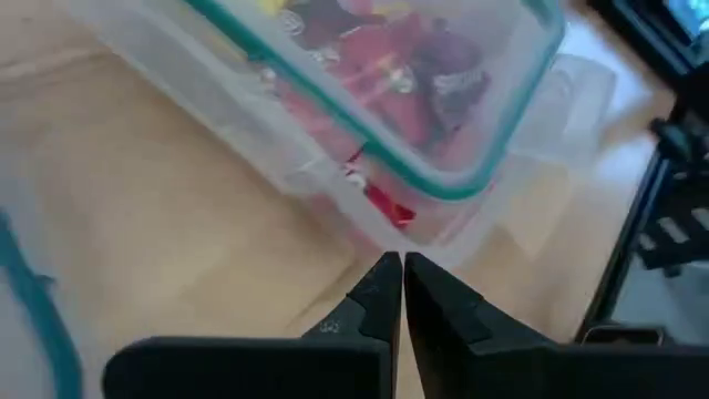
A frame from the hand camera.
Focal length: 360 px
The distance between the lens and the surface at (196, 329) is 15.6 cm.
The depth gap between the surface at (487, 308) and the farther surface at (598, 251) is 22.3 cm.
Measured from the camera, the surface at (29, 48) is 17.0 cm away.
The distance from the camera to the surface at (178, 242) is 16.6 cm.
